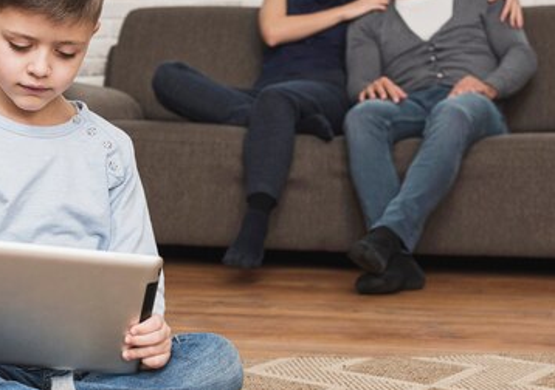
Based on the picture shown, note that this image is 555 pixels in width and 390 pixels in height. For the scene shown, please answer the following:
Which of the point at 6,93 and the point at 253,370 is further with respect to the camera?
the point at 253,370

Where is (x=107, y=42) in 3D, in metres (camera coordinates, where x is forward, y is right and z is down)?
(3.98, -0.57, -0.51)

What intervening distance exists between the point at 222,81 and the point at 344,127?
0.69 m

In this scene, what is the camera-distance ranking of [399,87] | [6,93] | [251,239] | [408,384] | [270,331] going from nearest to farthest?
[6,93]
[408,384]
[270,331]
[251,239]
[399,87]

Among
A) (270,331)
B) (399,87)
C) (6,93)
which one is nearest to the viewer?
(6,93)

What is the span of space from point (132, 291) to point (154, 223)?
6.29 feet

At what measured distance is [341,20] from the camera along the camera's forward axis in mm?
3297

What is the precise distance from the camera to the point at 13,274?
1149mm

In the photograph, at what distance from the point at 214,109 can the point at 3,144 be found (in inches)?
70.0

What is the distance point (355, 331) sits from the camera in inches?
85.7

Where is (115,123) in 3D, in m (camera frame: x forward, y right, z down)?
(3.18, -0.43, -0.19)

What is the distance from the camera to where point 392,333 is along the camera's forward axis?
2.17m

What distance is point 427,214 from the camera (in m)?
2.77

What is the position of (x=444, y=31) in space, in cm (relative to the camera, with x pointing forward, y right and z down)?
(323, 45, -44)

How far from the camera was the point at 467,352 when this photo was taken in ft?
6.58

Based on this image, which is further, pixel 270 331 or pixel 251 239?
pixel 251 239

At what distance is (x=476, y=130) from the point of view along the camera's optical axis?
2.94m

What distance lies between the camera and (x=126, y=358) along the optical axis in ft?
4.02

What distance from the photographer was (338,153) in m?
3.00

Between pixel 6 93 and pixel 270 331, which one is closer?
pixel 6 93

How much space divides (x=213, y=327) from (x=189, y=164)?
931 mm

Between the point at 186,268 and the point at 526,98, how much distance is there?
3.52 ft

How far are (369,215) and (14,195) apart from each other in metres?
1.63
